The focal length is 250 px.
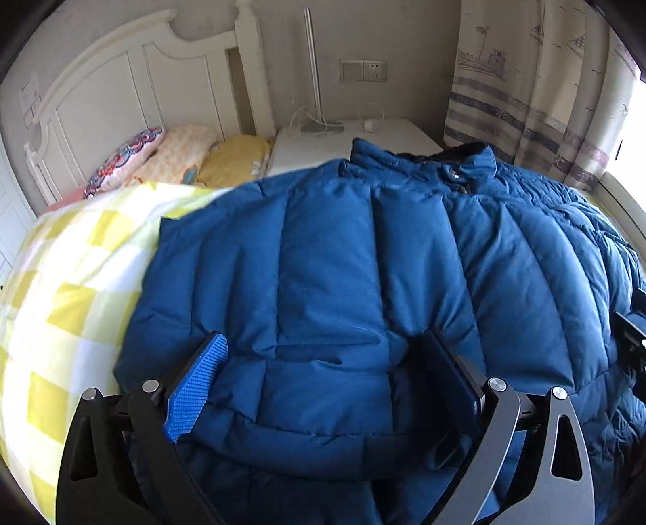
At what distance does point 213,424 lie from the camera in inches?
3.12

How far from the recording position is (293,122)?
2.672 ft

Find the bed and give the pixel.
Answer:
(68, 290)

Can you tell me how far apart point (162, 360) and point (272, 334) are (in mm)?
60

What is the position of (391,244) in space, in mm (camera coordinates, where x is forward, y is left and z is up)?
(132, -36, 13)

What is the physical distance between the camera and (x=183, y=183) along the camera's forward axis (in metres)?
0.596

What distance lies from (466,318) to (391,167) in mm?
186

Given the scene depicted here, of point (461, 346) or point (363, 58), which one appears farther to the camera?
point (363, 58)

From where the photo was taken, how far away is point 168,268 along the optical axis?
0.138m

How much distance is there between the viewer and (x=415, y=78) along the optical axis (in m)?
0.703

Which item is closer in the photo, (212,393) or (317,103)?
(212,393)

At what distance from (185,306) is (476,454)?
0.142 meters

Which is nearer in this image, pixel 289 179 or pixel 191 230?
pixel 191 230

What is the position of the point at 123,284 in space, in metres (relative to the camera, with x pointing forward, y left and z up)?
(0.190, 0.201, -0.017)

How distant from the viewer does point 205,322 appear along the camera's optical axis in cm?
11.4

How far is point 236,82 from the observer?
2.153ft

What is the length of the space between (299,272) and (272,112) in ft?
2.974

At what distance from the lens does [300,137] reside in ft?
2.413

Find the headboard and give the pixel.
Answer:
(133, 92)
